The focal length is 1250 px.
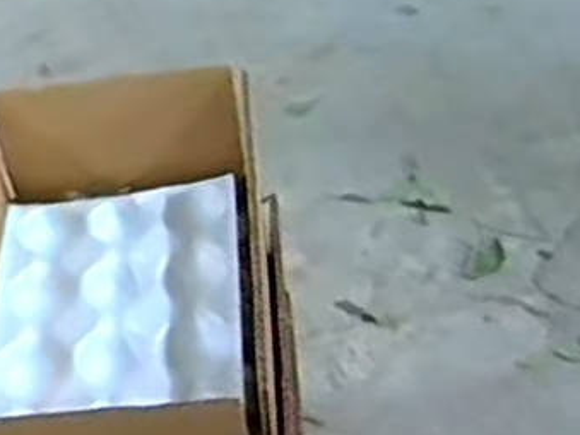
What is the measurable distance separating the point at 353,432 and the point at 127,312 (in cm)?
39.4

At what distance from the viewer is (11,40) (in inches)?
63.88

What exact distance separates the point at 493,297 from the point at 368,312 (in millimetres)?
128

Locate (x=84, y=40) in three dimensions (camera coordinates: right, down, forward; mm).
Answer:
(-261, -224, 1588)

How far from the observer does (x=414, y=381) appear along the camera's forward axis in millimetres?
1204

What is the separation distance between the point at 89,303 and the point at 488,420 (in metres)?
0.476

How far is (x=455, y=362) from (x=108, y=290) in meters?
0.477

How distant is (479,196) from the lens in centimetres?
136.4

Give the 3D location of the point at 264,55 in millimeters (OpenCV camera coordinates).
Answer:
(-33, -206, 1608)

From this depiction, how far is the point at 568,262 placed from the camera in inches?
50.89

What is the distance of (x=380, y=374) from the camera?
1.213 meters

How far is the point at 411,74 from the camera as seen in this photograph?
59.79 inches

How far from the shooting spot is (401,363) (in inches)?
48.18

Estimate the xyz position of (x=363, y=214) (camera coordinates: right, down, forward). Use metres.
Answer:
(0.080, -0.002, 1.369)

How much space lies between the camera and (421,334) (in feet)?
4.121

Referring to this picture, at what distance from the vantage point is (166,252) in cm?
86.6
